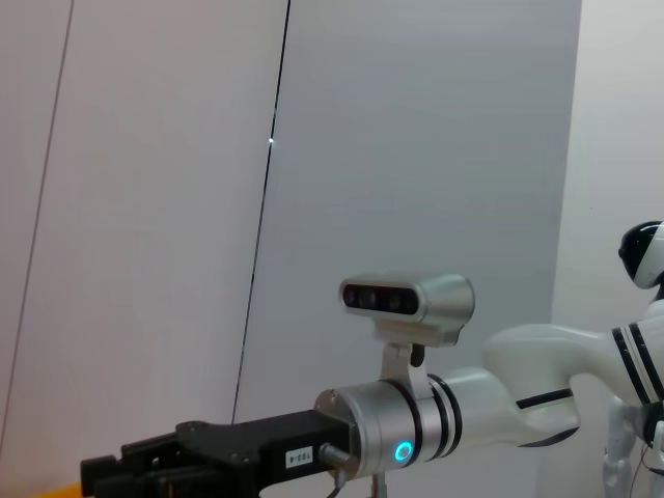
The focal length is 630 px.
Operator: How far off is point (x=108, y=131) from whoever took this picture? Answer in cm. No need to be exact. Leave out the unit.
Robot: 58
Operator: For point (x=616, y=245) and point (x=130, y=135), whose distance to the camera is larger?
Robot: point (x=616, y=245)
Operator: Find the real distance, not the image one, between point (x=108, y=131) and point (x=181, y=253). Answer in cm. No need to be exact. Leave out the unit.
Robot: 18
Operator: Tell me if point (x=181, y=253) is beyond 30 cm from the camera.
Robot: yes
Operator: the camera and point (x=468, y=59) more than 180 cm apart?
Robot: no
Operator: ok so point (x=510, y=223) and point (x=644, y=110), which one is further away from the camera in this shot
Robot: point (x=644, y=110)
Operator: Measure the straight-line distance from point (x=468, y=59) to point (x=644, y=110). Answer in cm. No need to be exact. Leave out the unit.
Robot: 196
